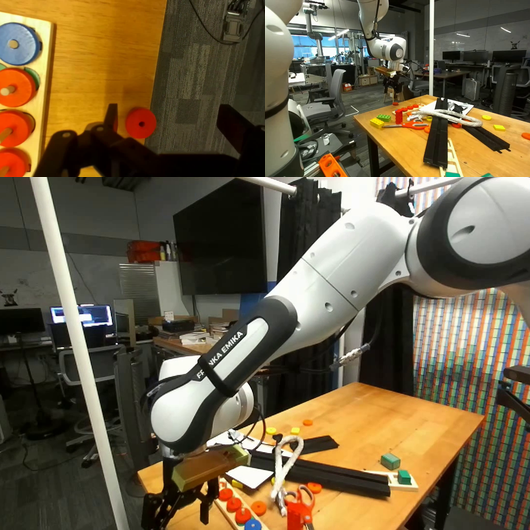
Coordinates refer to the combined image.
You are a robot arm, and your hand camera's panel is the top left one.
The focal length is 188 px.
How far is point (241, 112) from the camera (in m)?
1.31
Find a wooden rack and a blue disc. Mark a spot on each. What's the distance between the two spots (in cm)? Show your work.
Wooden rack: at (48, 43), depth ≈ 18.0 cm
Blue disc: at (26, 47), depth ≈ 16.8 cm
Gap across the image ≈ 1.6 cm
Depth gap = 18.0 - 16.8 = 1.2 cm
Total distance = √(gap across the image² + depth gap²) = √(1.6² + 1.2²) = 2.0 cm
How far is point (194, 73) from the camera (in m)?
1.18
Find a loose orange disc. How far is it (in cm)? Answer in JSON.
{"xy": [140, 123], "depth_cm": 21.9}
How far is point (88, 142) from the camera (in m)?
0.11
